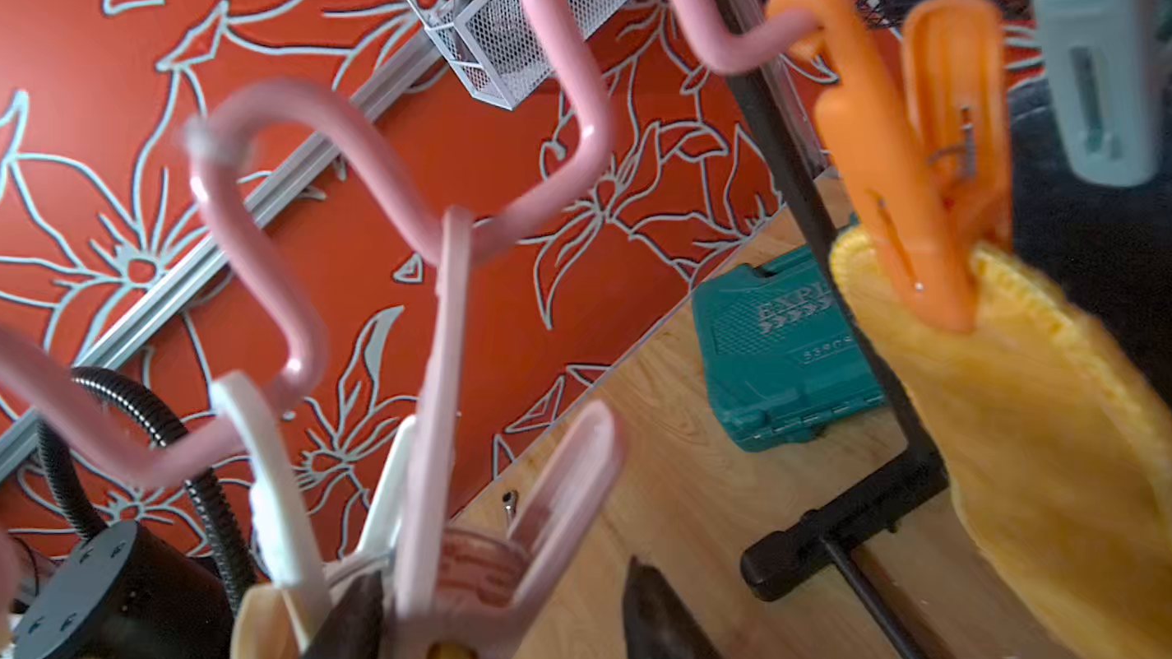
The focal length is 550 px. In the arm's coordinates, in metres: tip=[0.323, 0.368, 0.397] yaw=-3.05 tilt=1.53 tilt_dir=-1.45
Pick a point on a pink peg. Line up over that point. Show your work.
Pink peg: pixel (565, 485)
Spot straight below the gripper: (539, 626)
Error right in the picture ≈ 0.013 m
Error up in the picture ≈ 0.016 m
Picture right, in the arm's axes = (cos(yaw), sin(yaw)) = (cos(-3.05), sin(-3.05)) = (-0.996, -0.091)
Picture up, in the arm's axes = (-sin(yaw), cos(yaw)) = (0.091, -0.996)
Move = error right × picture right + error up × picture up = 0.013 × (-0.996, -0.091) + 0.016 × (0.091, -0.996) = (-0.011, -0.017) m
Target = tip + move = (0.323, 0.368) + (-0.011, -0.017) = (0.312, 0.351) m
Length of the move = √((-0.011)² + (-0.017)²) = 0.02025 m
Already lined up (within 0.02 m)? 0.02025 ≥ 0.02, so no
